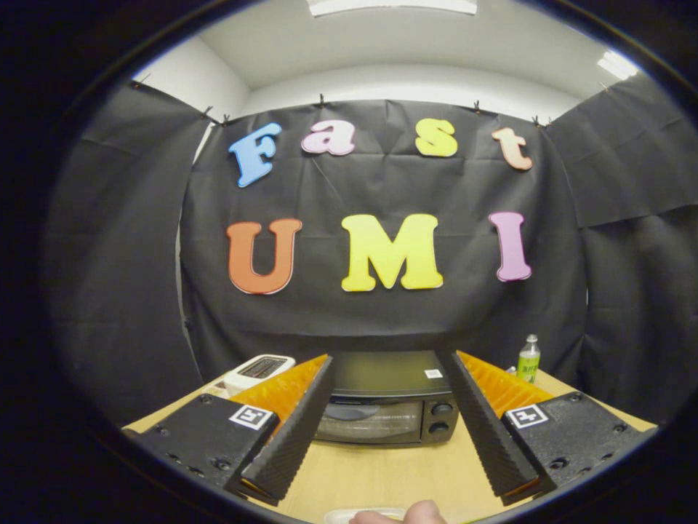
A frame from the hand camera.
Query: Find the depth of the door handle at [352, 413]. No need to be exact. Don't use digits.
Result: two hundred ninety-six millimetres
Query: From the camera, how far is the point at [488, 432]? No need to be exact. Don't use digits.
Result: fifty-four millimetres
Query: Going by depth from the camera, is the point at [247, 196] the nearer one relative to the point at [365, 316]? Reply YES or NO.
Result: NO
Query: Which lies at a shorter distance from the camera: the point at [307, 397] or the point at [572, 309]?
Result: the point at [307, 397]
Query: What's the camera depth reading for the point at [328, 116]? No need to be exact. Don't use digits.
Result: eight hundred ninety-three millimetres
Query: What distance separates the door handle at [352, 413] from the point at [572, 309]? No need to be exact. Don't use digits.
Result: nine hundred thirty-eight millimetres
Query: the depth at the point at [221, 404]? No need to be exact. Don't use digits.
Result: sixty-nine millimetres
